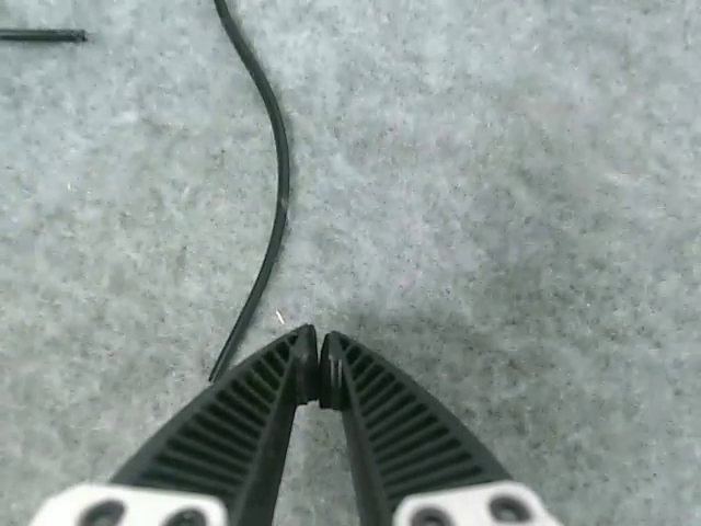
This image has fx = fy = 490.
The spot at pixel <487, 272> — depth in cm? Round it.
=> The distance between the lens and the spot at pixel <487, 272> is 17 centimetres.
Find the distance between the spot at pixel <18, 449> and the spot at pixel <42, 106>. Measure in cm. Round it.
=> The direct distance between the spot at pixel <18, 449> and the spot at pixel <42, 106> works out to 11 centimetres.
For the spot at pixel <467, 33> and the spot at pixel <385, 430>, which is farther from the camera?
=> Of the spot at pixel <467, 33> and the spot at pixel <385, 430>, the more distant from the viewpoint is the spot at pixel <467, 33>.
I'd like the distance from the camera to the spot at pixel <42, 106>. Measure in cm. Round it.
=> From the look of it, the spot at pixel <42, 106> is 16 centimetres from the camera.
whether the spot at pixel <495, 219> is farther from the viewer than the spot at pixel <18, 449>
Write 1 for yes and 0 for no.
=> 1
